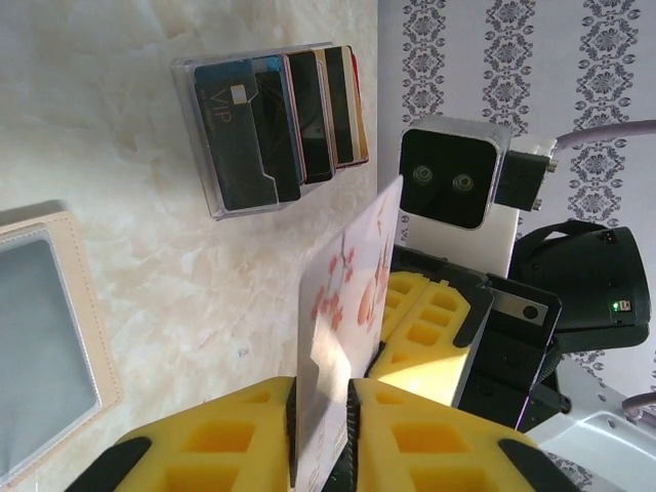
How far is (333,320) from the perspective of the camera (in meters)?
0.08

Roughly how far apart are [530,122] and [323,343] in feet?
2.25

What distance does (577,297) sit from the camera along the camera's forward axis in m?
0.23

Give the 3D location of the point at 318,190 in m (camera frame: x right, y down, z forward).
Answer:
(-0.003, -0.068, 0.464)

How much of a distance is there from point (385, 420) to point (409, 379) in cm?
6.2

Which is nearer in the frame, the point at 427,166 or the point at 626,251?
the point at 427,166

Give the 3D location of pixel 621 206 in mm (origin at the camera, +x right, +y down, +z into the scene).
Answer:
(460, -66, 610)

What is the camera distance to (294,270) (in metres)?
0.42

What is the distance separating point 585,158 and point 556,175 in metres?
0.05

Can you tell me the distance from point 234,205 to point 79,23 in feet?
0.44

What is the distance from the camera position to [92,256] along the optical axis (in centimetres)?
19.9

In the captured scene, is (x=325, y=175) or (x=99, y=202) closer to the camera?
(x=99, y=202)

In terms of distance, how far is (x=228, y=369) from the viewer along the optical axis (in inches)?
12.28

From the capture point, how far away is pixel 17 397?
0.533ft

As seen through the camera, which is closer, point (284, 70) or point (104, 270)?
point (104, 270)

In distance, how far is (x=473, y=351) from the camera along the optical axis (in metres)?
0.15

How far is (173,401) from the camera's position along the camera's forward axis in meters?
0.26
